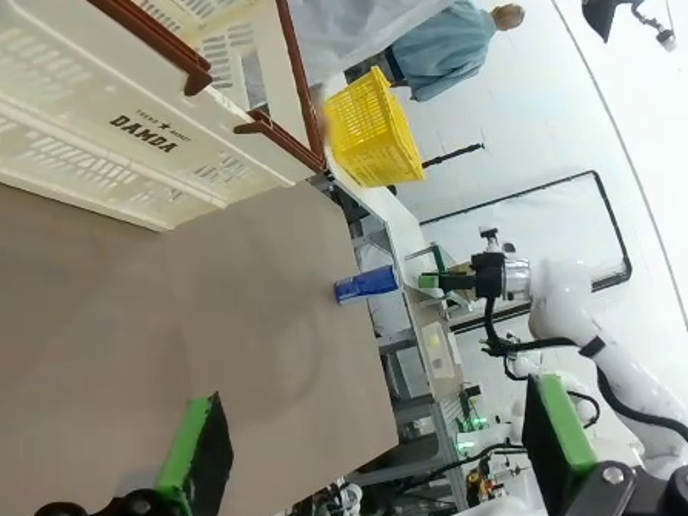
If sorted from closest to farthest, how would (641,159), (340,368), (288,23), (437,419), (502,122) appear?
(288,23)
(340,368)
(437,419)
(641,159)
(502,122)

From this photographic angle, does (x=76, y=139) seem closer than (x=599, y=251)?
Yes

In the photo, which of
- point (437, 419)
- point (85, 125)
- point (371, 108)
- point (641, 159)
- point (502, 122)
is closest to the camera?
point (85, 125)

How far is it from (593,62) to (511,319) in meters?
2.19

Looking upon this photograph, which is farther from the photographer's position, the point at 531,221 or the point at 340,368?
the point at 531,221

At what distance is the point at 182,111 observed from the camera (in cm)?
38.0

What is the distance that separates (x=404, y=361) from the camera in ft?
13.26

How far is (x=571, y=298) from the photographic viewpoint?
1.02 metres

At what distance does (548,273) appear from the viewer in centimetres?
104.5

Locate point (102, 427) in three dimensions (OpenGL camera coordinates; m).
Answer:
(-0.207, -0.146, -0.433)

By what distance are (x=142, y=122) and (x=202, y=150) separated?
75mm

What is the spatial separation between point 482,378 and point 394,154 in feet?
9.59

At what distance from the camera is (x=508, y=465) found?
3098mm

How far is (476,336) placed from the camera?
420.1 centimetres

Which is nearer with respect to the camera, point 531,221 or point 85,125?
point 85,125

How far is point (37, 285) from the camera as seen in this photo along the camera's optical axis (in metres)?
0.41

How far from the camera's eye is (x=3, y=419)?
0.34 meters

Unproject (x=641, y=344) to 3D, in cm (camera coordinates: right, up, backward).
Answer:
(223.4, -65.7, -376.5)

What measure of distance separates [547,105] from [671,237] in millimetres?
1450

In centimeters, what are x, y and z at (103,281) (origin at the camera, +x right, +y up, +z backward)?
(-22.8, -2.3, -49.7)

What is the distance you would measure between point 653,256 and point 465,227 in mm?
1516

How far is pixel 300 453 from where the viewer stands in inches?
30.43

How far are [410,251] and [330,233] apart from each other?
1.79 m
